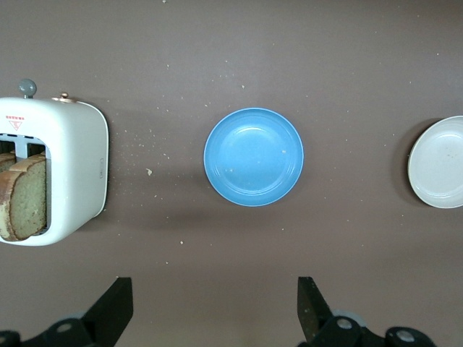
If you push the white toaster sideways from its right side, as seen from the camera, does it move away from the gripper or toward the gripper?
away from the gripper
Should someone who says the white toaster appears left of the gripper in the wrist camera view be corrected?
no
